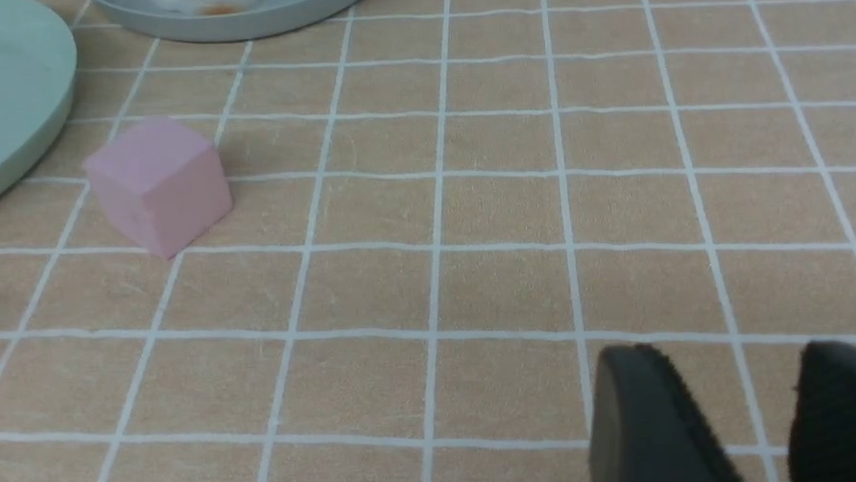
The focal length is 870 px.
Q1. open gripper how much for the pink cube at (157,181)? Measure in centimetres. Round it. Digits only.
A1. 5

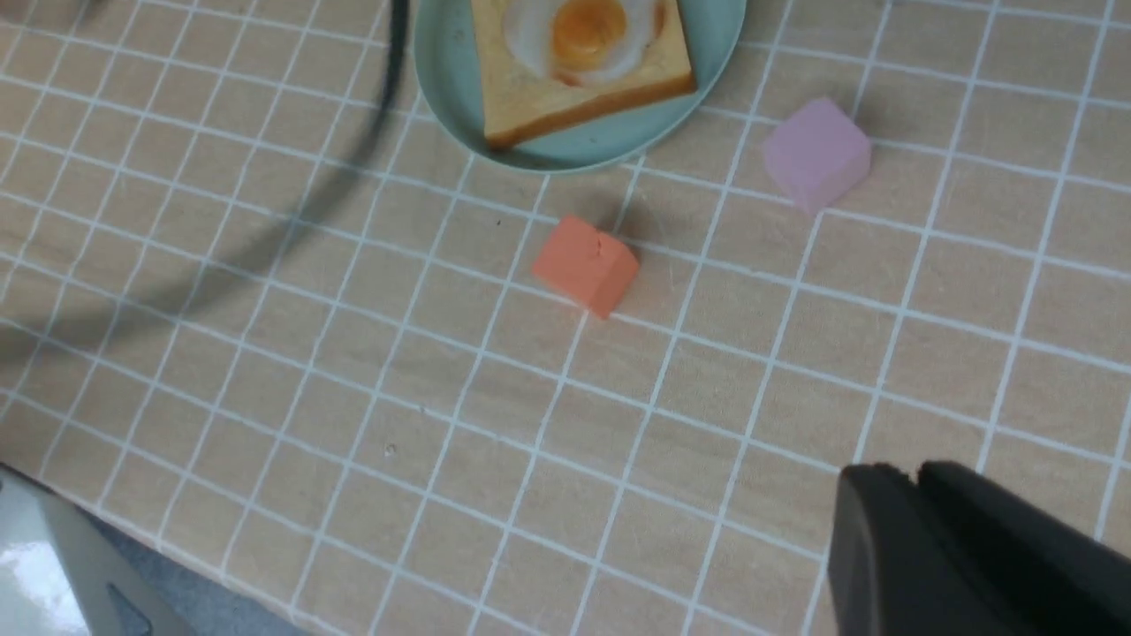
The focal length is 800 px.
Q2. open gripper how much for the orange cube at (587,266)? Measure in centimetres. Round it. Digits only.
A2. 5

